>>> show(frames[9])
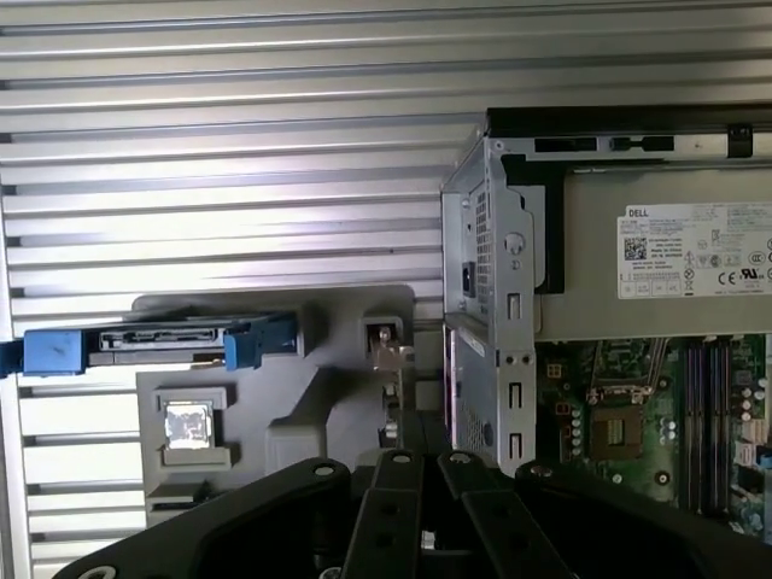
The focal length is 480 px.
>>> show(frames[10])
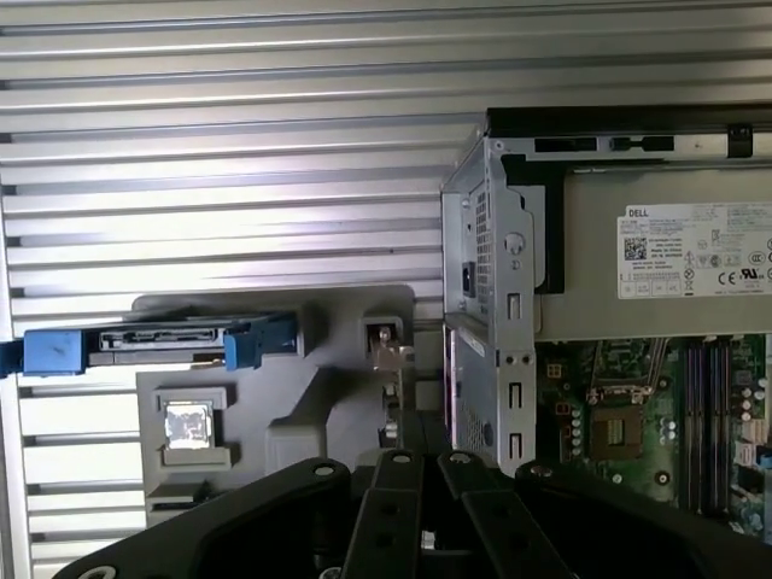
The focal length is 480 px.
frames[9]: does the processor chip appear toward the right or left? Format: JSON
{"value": "left"}
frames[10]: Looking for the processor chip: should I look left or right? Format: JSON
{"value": "left"}
